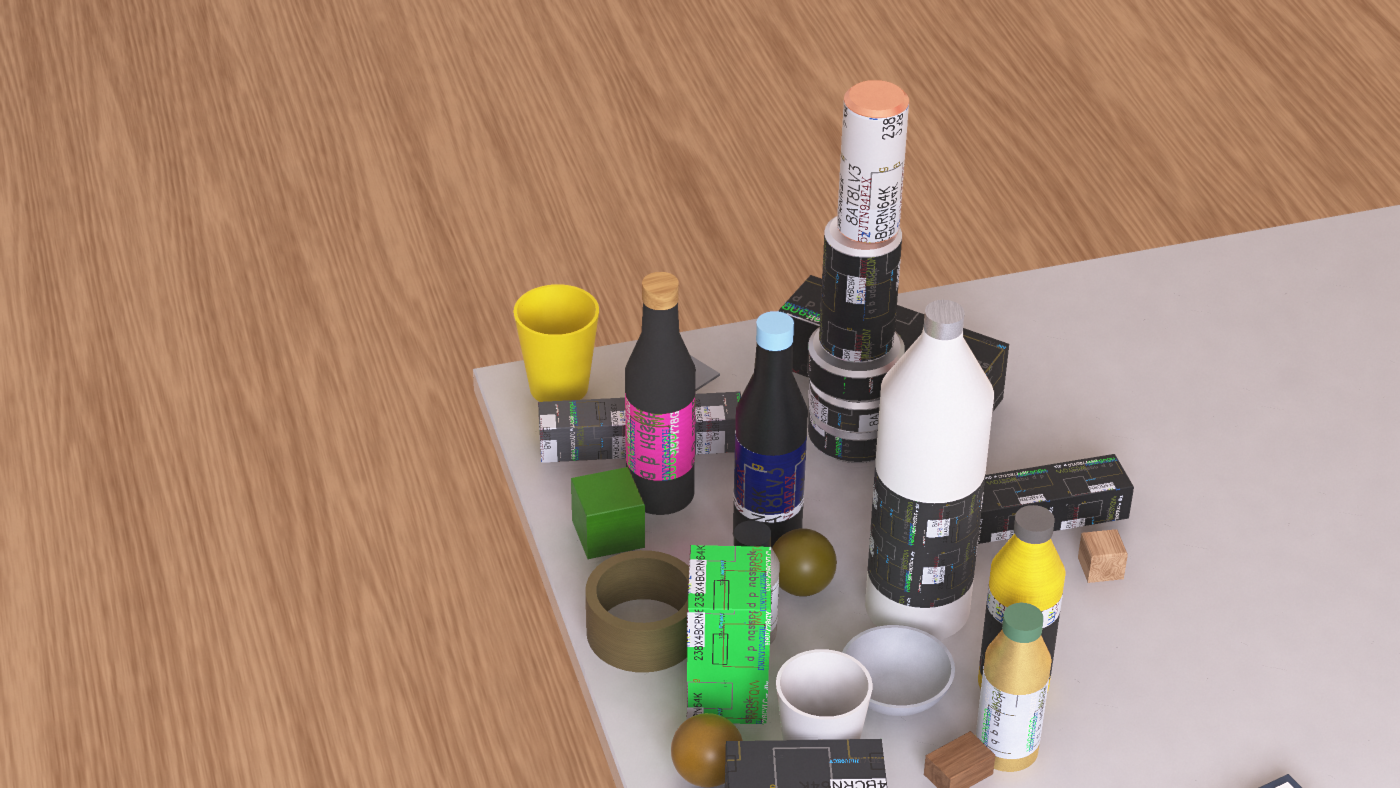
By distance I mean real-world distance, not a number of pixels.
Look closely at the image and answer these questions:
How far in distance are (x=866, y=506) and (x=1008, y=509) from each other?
13.0cm

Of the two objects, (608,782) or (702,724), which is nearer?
(702,724)

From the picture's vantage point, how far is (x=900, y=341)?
7.163 ft

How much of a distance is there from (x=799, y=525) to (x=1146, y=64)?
258.4 centimetres

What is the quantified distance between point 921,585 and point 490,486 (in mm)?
1665

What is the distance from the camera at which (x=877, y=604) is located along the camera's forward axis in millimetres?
2043

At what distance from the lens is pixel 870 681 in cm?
187.8

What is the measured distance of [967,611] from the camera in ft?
6.743

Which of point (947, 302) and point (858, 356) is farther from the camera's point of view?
point (858, 356)

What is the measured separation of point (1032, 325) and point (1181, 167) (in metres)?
1.965

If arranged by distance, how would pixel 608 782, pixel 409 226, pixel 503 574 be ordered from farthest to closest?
pixel 409 226 → pixel 503 574 → pixel 608 782

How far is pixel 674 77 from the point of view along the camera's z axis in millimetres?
4446

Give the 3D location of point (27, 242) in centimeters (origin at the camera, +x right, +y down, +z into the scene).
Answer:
(-109.7, -24.7, 404.3)

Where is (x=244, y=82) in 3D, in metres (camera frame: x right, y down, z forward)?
(-0.812, -0.555, 4.419)

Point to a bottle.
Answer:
(771, 434)

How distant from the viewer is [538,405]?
2212mm

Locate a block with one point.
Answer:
(960, 763)

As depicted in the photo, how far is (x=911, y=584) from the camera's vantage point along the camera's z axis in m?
2.004

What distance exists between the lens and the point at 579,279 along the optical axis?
3.981 m
